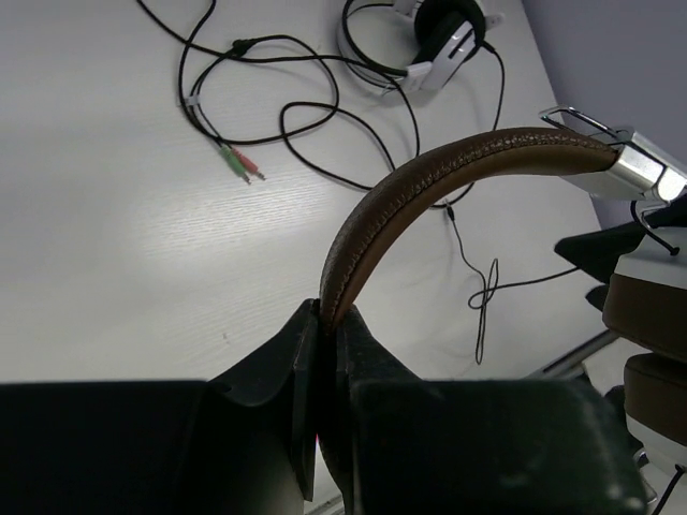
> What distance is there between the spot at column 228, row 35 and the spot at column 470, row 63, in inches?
15.0
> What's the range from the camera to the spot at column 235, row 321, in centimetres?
42.7
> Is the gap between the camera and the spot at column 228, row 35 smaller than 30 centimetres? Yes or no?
no
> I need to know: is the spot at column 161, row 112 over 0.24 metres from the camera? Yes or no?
yes
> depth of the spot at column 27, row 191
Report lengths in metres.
0.365
